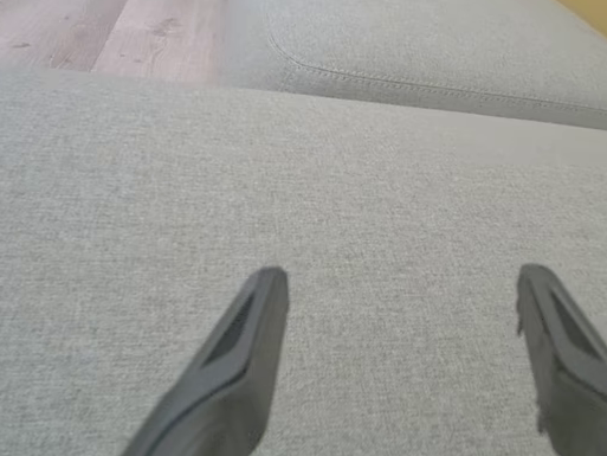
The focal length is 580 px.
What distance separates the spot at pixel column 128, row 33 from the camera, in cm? Roughly 143.1 centimeters
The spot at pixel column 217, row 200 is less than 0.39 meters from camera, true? Yes
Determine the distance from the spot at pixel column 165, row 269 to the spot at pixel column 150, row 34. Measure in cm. Roughly 132.8 centimeters
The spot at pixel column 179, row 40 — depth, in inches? Roughly 56.4 inches
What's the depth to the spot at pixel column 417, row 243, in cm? Roughly 26.6 centimeters
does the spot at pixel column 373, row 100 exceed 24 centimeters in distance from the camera Yes
